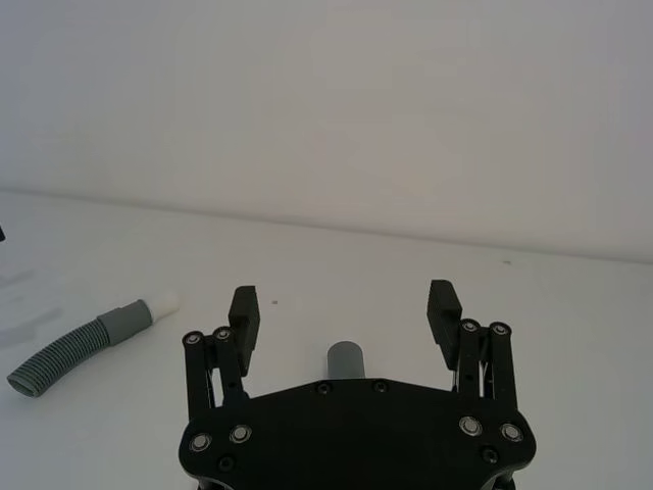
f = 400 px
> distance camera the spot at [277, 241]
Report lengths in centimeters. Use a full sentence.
The spot at [277, 241] sits 46.3 centimeters from the camera.
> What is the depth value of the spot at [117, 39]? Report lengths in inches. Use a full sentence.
Looking through the camera, the spot at [117, 39] is about 17.0 inches away.
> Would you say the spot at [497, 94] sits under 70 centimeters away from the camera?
Yes
